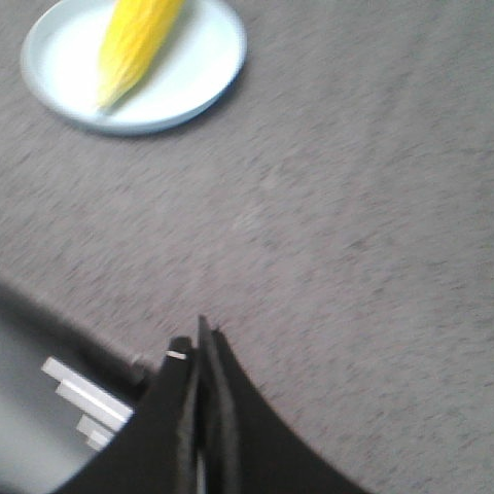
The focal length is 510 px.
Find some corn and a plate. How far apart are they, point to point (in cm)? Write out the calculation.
Corn: at (140, 25), depth ≈ 40.9 cm
Plate: at (200, 59), depth ≈ 45.2 cm
Difference in the image plane ≈ 5.0 cm
Depth difference = 45.2 − 40.9 = 4.3 cm
Total distance = √(difference in the image plane² + depth difference²) = √(5.0² + 4.3²) = 6.6 cm
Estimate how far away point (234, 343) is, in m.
0.311
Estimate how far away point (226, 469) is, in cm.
6.6
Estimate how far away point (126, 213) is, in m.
0.363
